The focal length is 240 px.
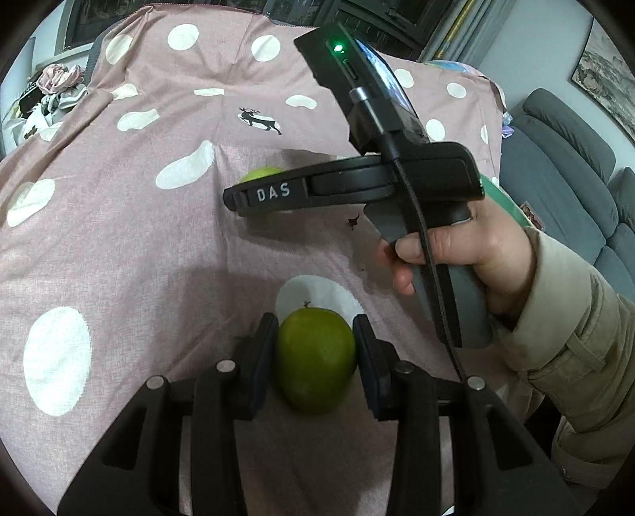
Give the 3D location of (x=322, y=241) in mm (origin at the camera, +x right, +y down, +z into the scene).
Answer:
(4, -15, 209)

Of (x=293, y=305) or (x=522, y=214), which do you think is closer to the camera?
(x=293, y=305)

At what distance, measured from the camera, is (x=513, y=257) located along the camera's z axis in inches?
3.56

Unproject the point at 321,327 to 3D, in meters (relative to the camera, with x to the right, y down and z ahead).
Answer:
(0.001, 0.028, 0.098)

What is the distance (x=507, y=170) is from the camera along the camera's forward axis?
648 millimetres

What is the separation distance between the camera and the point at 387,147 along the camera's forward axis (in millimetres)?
87

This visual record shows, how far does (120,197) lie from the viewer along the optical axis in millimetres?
153

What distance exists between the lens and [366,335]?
99 millimetres

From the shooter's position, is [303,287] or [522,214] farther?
[522,214]

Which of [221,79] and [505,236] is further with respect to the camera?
[221,79]

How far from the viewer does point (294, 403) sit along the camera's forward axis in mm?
97

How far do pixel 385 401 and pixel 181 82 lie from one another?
1.885 feet

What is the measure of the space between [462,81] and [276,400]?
93.0cm

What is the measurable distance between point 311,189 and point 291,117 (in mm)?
355

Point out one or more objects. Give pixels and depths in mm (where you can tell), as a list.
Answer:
- grey sofa (575, 159)
- round green fruit (315, 357): 91 mm
- pink dotted cloth (119, 238): 134 mm

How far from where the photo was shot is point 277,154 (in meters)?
0.23

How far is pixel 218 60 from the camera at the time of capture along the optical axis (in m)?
0.35

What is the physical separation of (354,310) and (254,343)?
0.10 m
